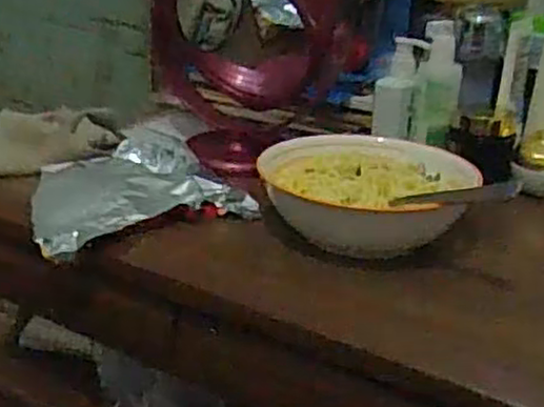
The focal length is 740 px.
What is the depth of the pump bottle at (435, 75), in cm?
76.1
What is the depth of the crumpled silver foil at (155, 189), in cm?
69.1
